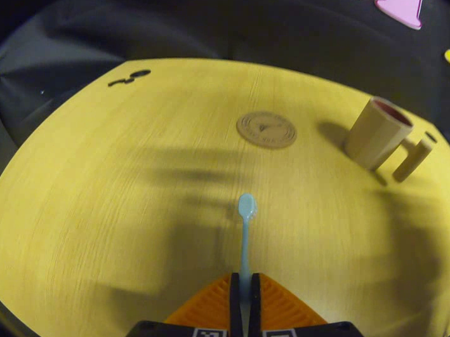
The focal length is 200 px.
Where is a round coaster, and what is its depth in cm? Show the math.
Pixel: (266, 128)
Edge pixels: (237, 123), (296, 135)
Span in pixels = sqrt((296 - 237)**2 + (135 - 123)**2) = 60 px
Physical span ~ 9.0 cm
Depth = focal length * physical span / span in pixels = 200 * 9.0 / 60 = 30.0 cm
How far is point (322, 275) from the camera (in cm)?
16.9
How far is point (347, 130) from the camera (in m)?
0.330
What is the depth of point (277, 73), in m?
0.452
